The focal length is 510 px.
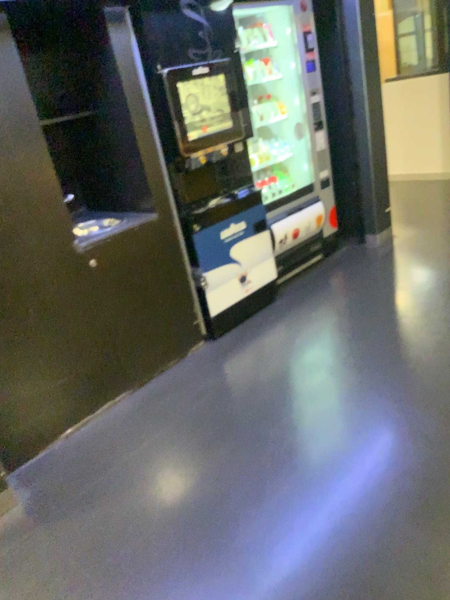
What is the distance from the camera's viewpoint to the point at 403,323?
2.78 m

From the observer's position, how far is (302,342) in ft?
9.28

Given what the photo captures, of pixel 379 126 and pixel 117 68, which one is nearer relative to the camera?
pixel 117 68

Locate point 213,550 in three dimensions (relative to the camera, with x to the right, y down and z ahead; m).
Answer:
(-0.03, 0.85, 1.66)

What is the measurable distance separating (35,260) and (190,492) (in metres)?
1.18

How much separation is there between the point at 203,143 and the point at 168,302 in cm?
90

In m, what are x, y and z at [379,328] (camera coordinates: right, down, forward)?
(0.86, 0.19, 2.80)

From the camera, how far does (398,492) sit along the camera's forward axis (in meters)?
1.74

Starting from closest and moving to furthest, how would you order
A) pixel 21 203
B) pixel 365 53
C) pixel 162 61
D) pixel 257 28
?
1. pixel 21 203
2. pixel 162 61
3. pixel 257 28
4. pixel 365 53

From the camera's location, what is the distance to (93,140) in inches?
110

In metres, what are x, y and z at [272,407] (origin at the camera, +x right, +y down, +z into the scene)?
(0.22, 0.52, 2.32)

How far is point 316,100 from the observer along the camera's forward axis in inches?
149

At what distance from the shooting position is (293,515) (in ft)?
5.67

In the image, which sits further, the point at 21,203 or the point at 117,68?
the point at 117,68

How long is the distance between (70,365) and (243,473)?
996 millimetres

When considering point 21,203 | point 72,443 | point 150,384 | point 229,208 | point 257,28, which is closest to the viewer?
point 21,203

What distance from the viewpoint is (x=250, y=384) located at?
254 centimetres

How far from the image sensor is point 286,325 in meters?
3.07

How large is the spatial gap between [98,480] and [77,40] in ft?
7.12

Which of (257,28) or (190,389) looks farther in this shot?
(257,28)

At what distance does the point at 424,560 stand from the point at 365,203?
290 cm

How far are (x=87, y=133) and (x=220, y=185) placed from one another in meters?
0.89

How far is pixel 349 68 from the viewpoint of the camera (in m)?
3.67
